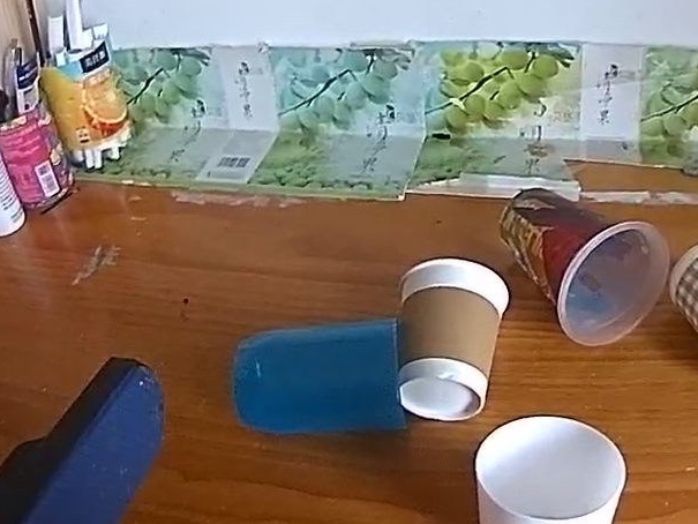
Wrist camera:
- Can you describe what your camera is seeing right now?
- Several cups are standing or lying on a wooden table, with a strip of fruit-printed card along the wall behind them, some containers at the left, and a dark blue gripper finger at the lower left.
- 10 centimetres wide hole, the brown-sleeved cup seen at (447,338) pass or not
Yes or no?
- yes
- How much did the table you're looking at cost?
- I can't tell the table's price from a photo.
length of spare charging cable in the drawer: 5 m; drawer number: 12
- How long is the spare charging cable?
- The spare charging cable is 5 m long.
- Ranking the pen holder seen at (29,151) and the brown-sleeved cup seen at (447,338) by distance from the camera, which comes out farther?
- the pen holder
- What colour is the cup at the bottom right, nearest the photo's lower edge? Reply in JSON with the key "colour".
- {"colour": "white"}
